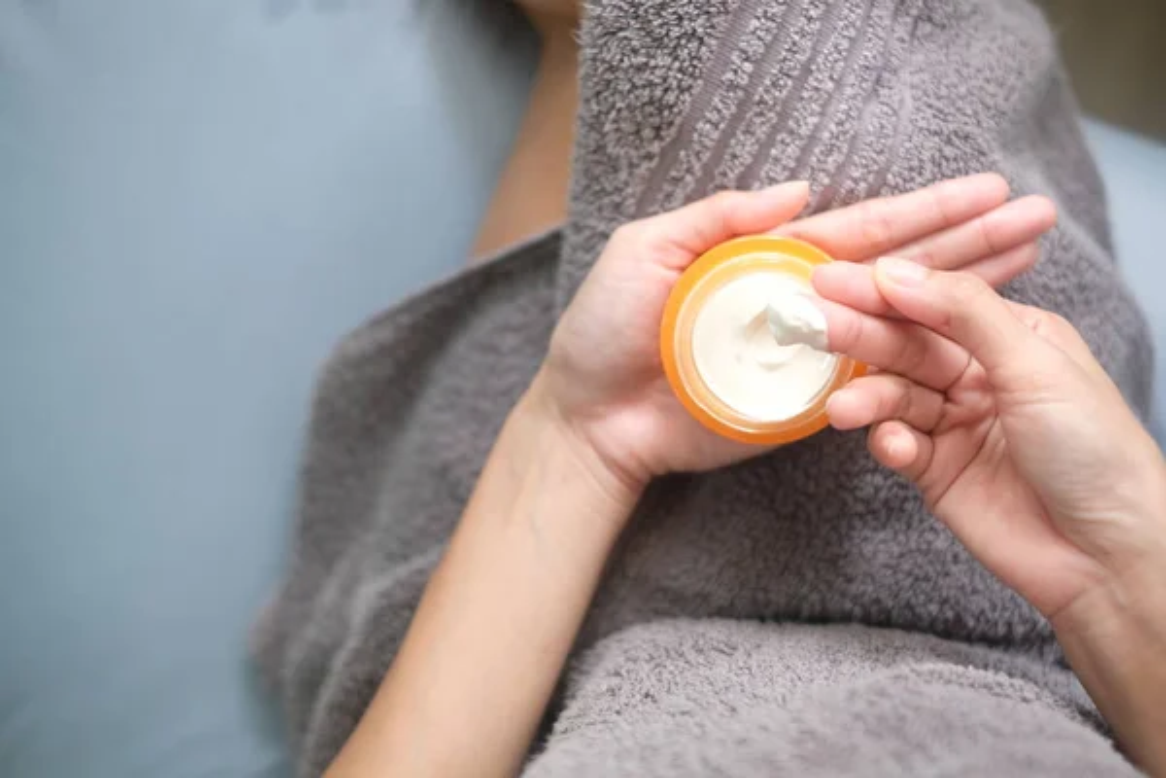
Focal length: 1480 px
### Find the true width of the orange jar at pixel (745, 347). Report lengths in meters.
0.065

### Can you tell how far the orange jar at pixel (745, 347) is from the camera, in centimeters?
47.0

